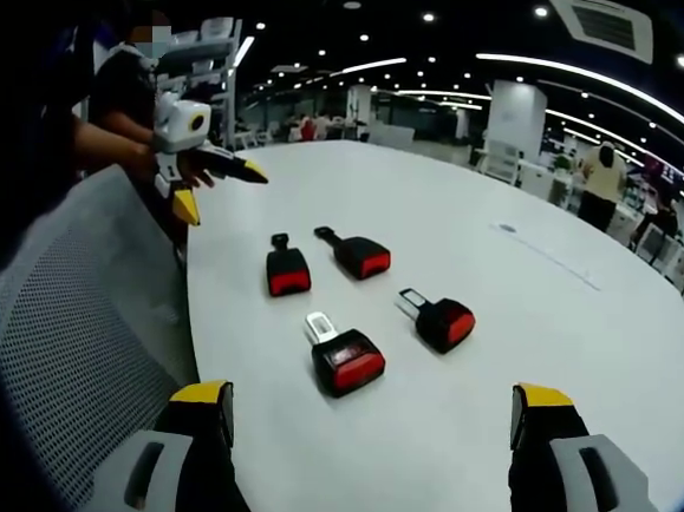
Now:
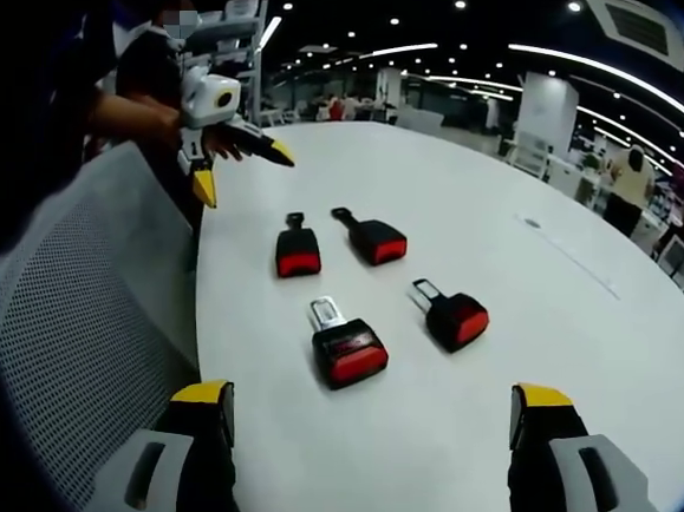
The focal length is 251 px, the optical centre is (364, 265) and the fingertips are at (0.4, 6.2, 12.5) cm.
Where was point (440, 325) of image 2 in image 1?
[429, 329]
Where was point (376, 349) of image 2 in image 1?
[373, 356]
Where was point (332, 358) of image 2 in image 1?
[333, 367]
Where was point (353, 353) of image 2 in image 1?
[353, 361]
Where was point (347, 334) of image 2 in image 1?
[345, 344]
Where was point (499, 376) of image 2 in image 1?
[490, 373]
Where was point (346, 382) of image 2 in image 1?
[347, 389]
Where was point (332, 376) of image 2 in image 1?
[334, 385]
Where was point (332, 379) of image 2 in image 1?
[334, 387]
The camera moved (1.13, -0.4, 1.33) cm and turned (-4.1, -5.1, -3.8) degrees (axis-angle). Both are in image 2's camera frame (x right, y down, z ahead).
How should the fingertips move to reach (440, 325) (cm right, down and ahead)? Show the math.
Same point in image 1: (429, 329)
Lens distortion: small
Without the rotation = (429, 329) rotated by (4.1, 5.1, 3.8) degrees = (448, 317)
Disparity in x = 448 − 440 = 8 px, too small to triangulate
Estimated depth ≈ 21.9 cm
Right of the camera ≈ 7.0 cm
Down from the camera ≈ 5.5 cm
Offset = (right, down, depth) − fingertips = (7.0, 5.5, 21.9) − (0.4, 6.2, 12.5) = (6.6, -0.7, 9.4) cm
Between the fingers? no
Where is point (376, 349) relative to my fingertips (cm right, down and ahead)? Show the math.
Same point in image 1: (373, 356)
Lens distortion: small
Without the rotation = (373, 356) rotated by (4.1, 5.1, 3.8) degrees = (390, 338)
Disparity in x = 390 − 376 = 14 px
Pixels from centre = 390 − 364 = 26 px
Depth = (focal length × move right − pixels from centre × move ahead) / disparity = (251 × 1.13 − 26 × 1.33) / 14 = (283.63 − 34.58) / 14 = 249.05 / 14 = 17.8 cm
Right of the camera ≈ 0.9 cm
Down from the camera ≈ 6.2 cm
Offset = (right, down, depth) − fingertips = (0.9, 6.2, 17.8) − (0.4, 6.2, 12.5) = (0.5, 0.0, 5.3) cm
Between the fingers? no
